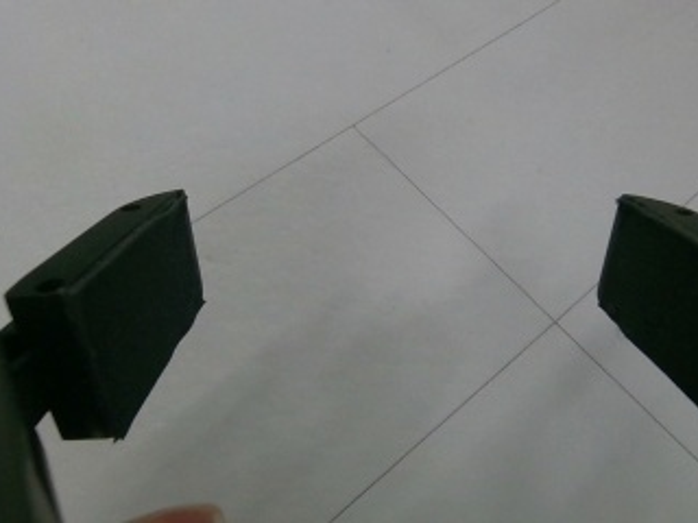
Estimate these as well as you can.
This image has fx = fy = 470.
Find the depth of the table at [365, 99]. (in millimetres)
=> 171 mm
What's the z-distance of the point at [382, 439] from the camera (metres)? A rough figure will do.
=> 0.12 m
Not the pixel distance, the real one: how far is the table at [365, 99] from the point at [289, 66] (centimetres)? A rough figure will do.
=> 3 cm
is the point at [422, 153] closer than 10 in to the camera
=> yes
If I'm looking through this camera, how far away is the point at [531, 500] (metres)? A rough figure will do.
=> 0.11 m
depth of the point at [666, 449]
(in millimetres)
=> 114 mm
